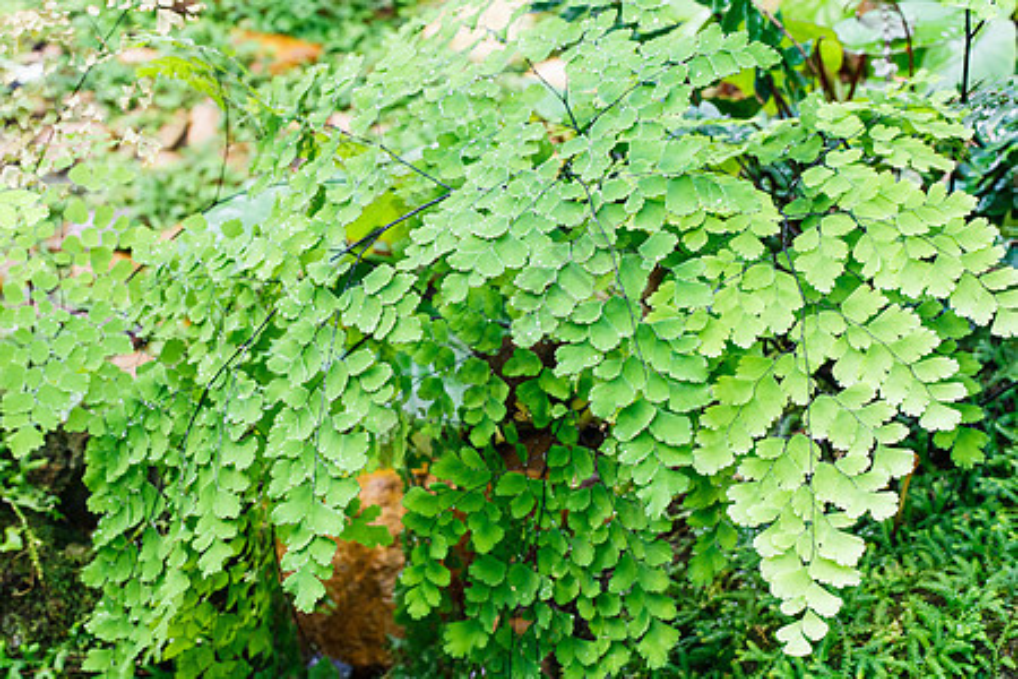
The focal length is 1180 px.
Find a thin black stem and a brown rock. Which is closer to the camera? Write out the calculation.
Thin black stem: at (387, 227), depth ≈ 47.8 cm
Brown rock: at (363, 587), depth ≈ 72.1 cm
Comparison: 47.8 < 72.1
Closer to the camera: thin black stem
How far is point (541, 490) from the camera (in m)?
0.48
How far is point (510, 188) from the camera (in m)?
0.45
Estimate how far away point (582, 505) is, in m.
0.47
